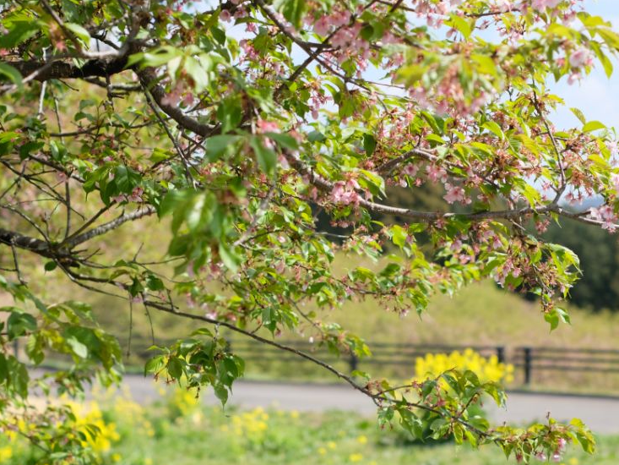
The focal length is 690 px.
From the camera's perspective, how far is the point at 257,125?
185cm

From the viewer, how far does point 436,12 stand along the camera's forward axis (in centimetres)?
217

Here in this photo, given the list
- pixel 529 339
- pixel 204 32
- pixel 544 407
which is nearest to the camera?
pixel 204 32

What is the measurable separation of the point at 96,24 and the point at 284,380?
1448cm

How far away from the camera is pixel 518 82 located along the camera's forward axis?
2.64 m

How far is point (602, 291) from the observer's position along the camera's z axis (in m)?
23.1

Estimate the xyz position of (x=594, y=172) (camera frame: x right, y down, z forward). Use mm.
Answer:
(1070, -227, 2547)

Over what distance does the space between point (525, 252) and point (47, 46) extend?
80.4 inches

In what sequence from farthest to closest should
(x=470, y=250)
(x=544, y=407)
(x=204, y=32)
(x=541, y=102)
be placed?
1. (x=544, y=407)
2. (x=470, y=250)
3. (x=541, y=102)
4. (x=204, y=32)

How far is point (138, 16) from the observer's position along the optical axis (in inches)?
93.5

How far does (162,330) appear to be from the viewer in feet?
69.5

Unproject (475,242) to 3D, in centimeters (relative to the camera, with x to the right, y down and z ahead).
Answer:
(80, 5, 330)

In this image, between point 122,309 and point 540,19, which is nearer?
point 540,19

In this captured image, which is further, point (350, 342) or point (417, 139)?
point (350, 342)

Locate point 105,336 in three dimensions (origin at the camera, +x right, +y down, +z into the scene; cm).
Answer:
(-63, 32, 217)

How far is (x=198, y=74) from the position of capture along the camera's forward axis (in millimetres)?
1732

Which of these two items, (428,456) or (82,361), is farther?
(428,456)

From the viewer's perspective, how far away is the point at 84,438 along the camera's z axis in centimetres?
394

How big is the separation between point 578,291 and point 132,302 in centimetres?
2325

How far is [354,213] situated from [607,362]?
46.8 feet

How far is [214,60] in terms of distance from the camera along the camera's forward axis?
1.82m

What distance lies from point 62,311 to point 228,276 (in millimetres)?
639

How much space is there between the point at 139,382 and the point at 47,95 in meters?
14.0
